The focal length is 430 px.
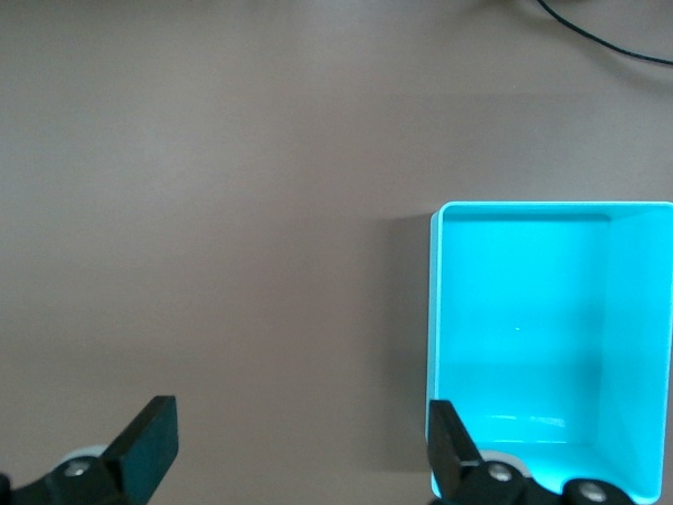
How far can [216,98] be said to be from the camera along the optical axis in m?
0.530

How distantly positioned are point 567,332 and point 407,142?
315 mm

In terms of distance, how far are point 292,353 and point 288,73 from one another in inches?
13.90

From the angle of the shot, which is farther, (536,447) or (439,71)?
(536,447)

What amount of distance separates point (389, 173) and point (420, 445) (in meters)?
0.357

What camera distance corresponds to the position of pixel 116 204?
54.7cm

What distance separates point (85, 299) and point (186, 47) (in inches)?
13.79

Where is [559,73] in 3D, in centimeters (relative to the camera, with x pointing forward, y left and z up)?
(51.2, -26.9, 21.6)

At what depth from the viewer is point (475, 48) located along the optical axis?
0.514 metres

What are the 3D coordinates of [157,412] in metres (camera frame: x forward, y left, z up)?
(0.135, 0.057, -0.051)

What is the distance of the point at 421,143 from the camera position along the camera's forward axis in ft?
1.726

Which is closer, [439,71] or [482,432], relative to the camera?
[439,71]

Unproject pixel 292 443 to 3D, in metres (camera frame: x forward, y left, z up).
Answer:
(0.569, 0.058, -0.254)

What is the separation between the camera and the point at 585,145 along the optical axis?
519mm

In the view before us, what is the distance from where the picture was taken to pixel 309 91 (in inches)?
20.68

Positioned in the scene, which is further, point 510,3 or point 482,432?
point 482,432

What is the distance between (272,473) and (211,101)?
0.493m

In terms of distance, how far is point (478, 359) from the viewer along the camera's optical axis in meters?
0.551

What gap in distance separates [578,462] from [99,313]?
641 millimetres

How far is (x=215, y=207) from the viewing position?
0.543 meters

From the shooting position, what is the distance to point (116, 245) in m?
0.552
